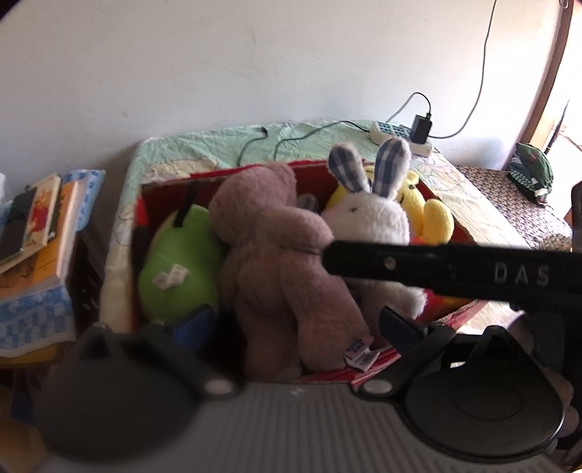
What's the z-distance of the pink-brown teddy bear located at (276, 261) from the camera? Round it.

roughly 16 cm

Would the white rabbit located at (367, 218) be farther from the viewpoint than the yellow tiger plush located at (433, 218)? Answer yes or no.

no

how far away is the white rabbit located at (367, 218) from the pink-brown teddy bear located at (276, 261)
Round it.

roughly 7 cm

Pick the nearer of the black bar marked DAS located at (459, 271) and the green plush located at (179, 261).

the black bar marked DAS

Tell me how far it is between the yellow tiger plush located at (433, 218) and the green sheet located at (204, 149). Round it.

roughly 47 cm

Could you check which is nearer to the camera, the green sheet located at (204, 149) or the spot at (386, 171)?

the spot at (386, 171)

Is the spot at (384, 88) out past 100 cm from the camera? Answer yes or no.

no

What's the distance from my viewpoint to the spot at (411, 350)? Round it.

roughly 8 cm

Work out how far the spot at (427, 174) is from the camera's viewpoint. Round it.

roughly 57 cm

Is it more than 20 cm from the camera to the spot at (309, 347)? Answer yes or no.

no

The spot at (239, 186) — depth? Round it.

roughly 18 cm

